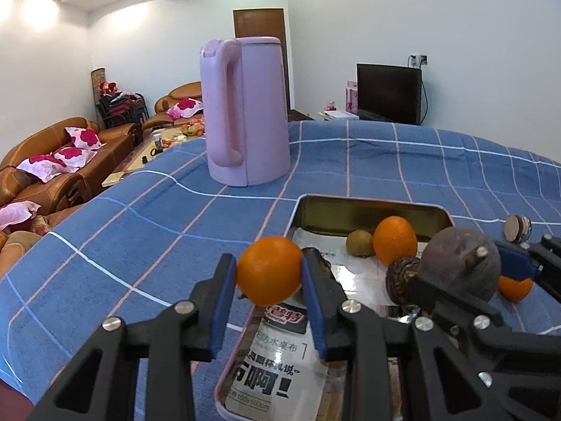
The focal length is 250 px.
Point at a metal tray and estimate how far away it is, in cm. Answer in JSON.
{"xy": [371, 202], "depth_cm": 21.6}
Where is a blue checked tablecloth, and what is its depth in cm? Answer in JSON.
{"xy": [154, 221], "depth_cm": 27.5}
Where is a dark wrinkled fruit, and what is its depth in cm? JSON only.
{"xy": [401, 279], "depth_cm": 15.2}
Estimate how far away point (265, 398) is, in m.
0.109
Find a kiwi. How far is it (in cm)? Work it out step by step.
Position in the image: (360, 243)
Opposite edges: (359, 229), (359, 257)
Apparent size = 257 - 229 = 28 px
Real size ≈ 2.5 cm
Depth = focal length * real size / apparent size = 250 * 2.5 / 28 = 22.3 cm
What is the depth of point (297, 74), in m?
3.741
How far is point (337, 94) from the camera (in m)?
2.640
